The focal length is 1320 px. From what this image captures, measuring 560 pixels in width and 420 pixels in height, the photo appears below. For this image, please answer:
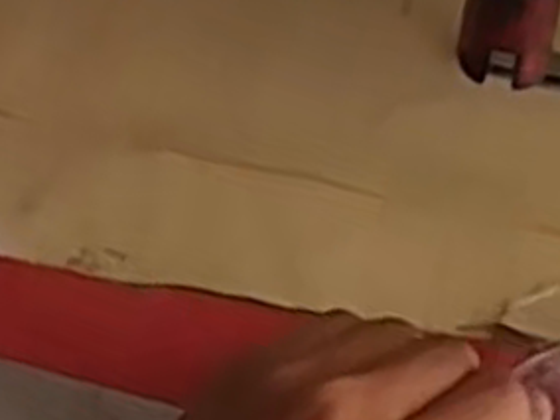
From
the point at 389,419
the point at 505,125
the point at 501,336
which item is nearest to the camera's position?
the point at 389,419

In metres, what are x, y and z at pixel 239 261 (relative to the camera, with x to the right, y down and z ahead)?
(-0.013, 0.017, 0.433)

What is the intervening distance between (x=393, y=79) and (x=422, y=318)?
10.3 cm

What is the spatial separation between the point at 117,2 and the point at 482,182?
15.4cm

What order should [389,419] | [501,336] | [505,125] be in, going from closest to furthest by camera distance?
[389,419] < [501,336] < [505,125]

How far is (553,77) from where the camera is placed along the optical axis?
476 mm

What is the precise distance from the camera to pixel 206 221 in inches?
17.40

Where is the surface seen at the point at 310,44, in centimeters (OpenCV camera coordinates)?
(1.1, -6.1, 49.2)

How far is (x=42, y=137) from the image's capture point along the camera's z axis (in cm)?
45.9

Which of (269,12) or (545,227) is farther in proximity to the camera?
(269,12)

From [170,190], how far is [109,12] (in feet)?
0.28

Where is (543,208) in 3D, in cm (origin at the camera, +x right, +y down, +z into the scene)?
(8.7, -0.1, 44.6)

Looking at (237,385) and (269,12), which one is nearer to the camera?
(237,385)

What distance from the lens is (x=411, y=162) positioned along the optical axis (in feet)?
1.51

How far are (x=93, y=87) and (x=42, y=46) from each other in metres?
0.03

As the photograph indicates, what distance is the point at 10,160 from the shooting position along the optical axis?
1.478 ft

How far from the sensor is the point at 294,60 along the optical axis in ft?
1.60

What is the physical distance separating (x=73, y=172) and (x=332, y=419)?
17.2 centimetres

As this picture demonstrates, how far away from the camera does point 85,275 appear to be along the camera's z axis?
16.65 inches

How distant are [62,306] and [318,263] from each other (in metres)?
0.09

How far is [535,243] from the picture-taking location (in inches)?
17.21

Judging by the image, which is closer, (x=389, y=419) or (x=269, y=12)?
(x=389, y=419)

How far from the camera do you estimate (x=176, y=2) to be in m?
0.50
